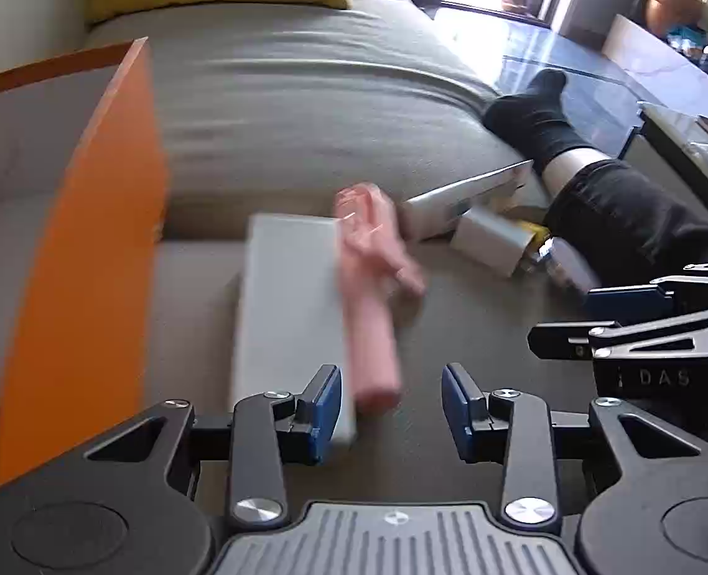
Please identify which of the sofa at (300, 99) and the orange box at (88, 254) is nearest the camera.
Answer: The orange box sits closer.
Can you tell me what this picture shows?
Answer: A black gripper with blue pads reaches toward a pink object and a flat white box on a grey sofa, with an orange-sided box on the left and a person's leg on the right.
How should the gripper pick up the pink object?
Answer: Close the jaws gently across its narrow lower part and lift it slowly.
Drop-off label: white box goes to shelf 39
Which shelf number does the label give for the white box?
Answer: The label gives shelf 39 for the white box.
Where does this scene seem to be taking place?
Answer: On a sofa indoors
